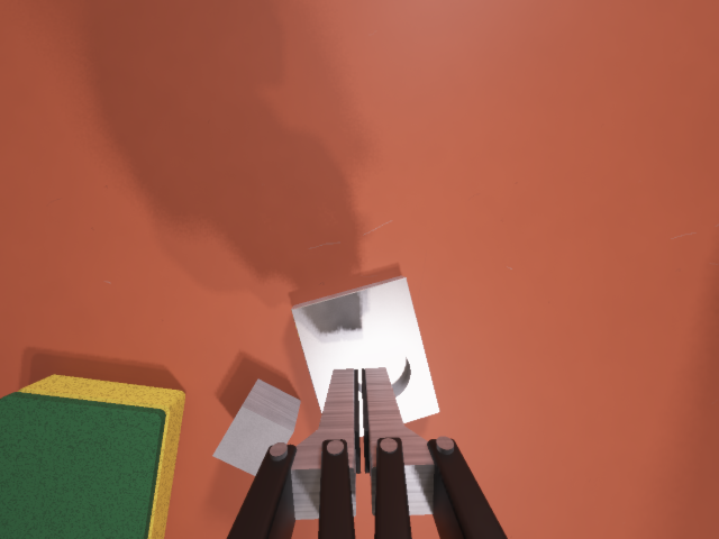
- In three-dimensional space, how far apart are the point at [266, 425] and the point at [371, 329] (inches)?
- 3 inches
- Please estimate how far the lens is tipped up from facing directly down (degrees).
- 6°
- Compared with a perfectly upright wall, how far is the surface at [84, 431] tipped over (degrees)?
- 90°
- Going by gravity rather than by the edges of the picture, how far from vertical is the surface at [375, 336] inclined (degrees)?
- 90°
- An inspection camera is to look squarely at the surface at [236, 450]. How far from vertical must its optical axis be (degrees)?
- 0°
